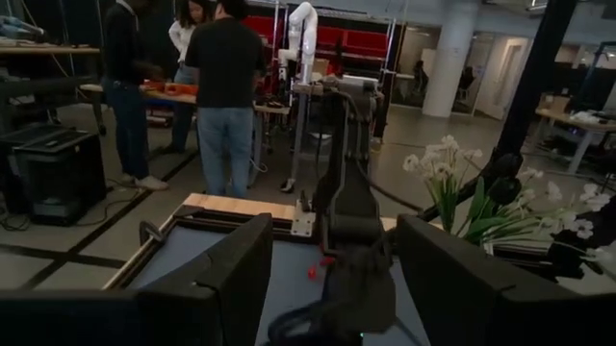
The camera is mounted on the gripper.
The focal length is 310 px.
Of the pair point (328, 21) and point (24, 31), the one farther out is point (328, 21).
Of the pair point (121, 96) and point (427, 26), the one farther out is point (427, 26).
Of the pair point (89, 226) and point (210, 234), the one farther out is point (89, 226).
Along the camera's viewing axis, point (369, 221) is 0.39 m out.
